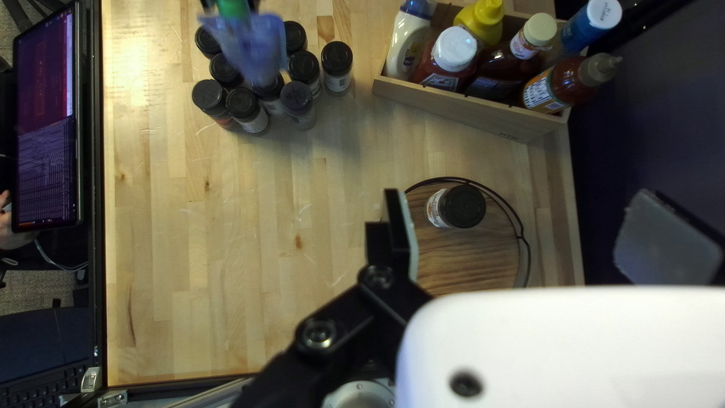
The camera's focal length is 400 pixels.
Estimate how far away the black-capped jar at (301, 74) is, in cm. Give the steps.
Real size ≈ 4.1 cm
Edge pixels: (290, 76), (319, 73)
Size in the image = √((319 − 290)² + (76 − 73)²) = 29 px
Depth = focal length × real size / size in the image = 400 × 4.1 / 29 = 56.6 cm
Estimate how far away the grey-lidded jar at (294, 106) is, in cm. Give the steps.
Real size ≈ 4.0 cm
Edge pixels: (285, 110), (312, 100)
Size in the image = √((312 − 285)² + (110 − 100)²) = 29 px
Depth = focal length × real size / size in the image = 400 × 4.0 / 29 = 55.2 cm
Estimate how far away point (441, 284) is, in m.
0.614
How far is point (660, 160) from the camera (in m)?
0.678
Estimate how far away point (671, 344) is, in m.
0.069
